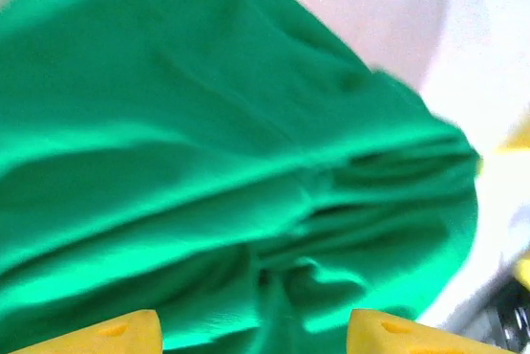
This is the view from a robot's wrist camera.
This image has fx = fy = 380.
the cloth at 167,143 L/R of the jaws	left
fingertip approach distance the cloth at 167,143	8 cm
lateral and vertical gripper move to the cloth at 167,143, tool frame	left: 3 cm / up: 2 cm
